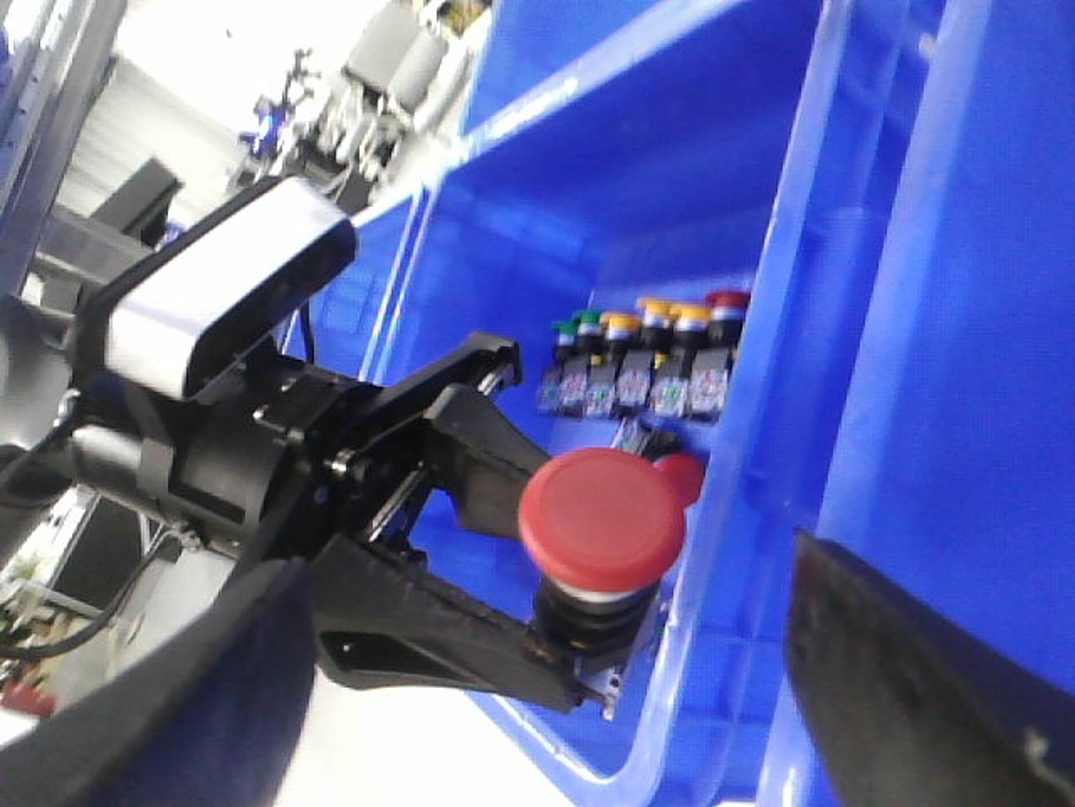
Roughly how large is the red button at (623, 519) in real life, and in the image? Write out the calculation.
Physical size ≈ 3.7 cm
Edges: (519, 519), (682, 519)
Size in pixels = 682 − 519 = 163 px
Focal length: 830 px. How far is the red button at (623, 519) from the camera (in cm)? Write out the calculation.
Depth = focal length × physical size ÷ size in pixels = 830 × 3.7 ÷ 163 = 18.8 cm
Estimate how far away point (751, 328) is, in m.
0.273
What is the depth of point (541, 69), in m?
0.667
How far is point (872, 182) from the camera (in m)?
0.280
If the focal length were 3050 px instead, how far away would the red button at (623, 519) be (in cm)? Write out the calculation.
Depth = focal length × physical size ÷ size in pixels = 3050 × 3.7 ÷ 163 = 69.2 cm
